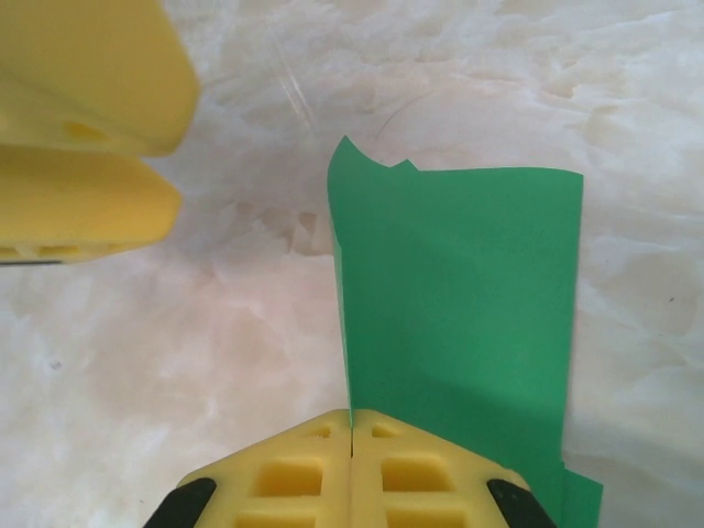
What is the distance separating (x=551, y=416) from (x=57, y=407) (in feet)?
0.563

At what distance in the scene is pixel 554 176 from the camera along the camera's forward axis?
150mm

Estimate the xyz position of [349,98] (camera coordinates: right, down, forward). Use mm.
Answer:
(-2, -88, 223)

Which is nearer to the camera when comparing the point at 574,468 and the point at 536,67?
the point at 574,468

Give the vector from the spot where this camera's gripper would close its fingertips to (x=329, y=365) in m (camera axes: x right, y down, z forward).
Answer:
(-0.008, -0.005, 0.043)

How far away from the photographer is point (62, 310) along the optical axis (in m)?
0.196

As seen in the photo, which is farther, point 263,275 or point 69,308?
point 69,308

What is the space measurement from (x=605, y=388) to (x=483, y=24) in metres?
0.196

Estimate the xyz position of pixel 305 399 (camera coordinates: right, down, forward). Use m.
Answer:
(-0.014, 0.040, 0.132)

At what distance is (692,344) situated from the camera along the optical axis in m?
0.108

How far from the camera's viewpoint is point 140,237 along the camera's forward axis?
103 mm

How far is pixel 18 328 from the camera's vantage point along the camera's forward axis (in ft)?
0.652

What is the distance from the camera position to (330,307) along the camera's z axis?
149 mm

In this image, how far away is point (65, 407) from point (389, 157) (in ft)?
0.528

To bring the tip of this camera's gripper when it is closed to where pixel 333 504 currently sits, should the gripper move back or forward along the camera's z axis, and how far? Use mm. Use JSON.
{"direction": "back", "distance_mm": 36}

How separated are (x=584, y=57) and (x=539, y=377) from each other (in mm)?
149

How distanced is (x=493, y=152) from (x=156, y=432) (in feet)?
0.517

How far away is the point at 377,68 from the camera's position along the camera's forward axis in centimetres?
23.2

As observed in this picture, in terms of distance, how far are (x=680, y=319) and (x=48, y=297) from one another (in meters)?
0.250

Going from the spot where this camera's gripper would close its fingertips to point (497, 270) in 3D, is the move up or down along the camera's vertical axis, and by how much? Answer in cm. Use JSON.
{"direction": "up", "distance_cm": 3.5}

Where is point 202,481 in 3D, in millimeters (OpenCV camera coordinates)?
(-22, 31, 63)

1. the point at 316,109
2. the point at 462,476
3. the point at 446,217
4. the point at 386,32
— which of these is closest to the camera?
the point at 462,476

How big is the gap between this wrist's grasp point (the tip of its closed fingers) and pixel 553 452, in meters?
0.049

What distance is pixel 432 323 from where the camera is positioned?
13.0cm

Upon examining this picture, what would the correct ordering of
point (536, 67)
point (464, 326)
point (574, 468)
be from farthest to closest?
point (536, 67)
point (464, 326)
point (574, 468)

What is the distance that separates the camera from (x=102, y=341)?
0.176 metres

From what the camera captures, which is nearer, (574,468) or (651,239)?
(574,468)
